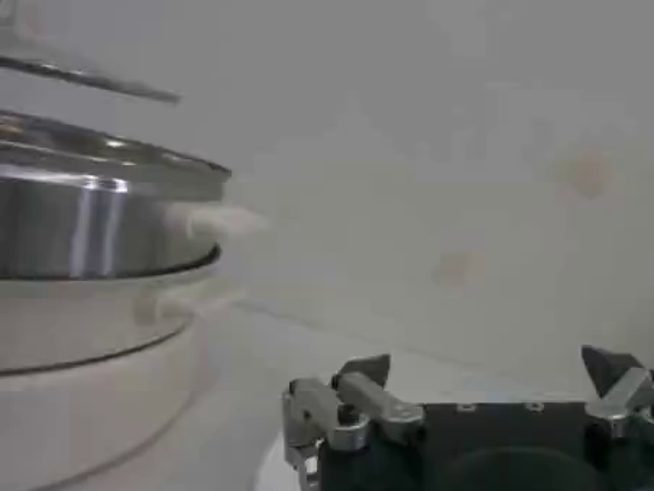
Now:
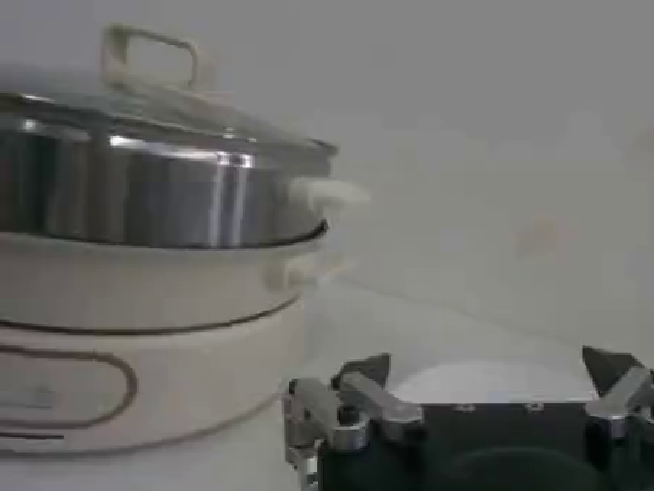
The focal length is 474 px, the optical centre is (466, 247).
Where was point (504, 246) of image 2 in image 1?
[423, 273]
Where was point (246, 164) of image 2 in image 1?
[120, 188]
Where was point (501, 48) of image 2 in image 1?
[421, 78]
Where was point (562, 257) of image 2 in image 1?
[481, 284]
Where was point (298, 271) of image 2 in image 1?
[176, 303]
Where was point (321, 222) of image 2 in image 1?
[213, 248]
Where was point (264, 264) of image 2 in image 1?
[135, 296]
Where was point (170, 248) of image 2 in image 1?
[18, 279]
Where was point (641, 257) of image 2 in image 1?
[557, 284]
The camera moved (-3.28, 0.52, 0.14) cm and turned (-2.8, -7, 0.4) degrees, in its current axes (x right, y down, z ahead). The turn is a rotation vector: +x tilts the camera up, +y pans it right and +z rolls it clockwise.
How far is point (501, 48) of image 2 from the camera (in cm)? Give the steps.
In image 1: (421, 78)
Lens distortion: small
With the camera's turn undone = (421, 78) rotated by (2.8, 7, -0.4) degrees = (477, 52)
Parallax in x = 477 − 501 = -24 px
Pixels from centre = 477 − 466 = 11 px
Depth = (focal length × move right − pixels from centre × move ahead) / parallax = (474 × (-3.28) − 11 × 0.14) / (-24) = (-1554.72 − 1.54) / (-24) = -1556.26 / (-24) = 64.8 cm
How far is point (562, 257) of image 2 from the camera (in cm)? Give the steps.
In image 1: (481, 284)
Lens distortion: small
With the camera's turn undone = (481, 284) rotated by (2.8, 7, -0.4) degrees = (540, 261)
Parallax in x = 540 − 562 = -22 px
Pixels from centre = 540 − 466 = 74 px
Depth = (focal length × move right − pixels from centre × move ahead) / parallax = (474 × (-3.28) − 74 × 0.14) / (-22) = (-1554.72 − 10.36) / (-22) = -1565.08 / (-22) = 71.1 cm
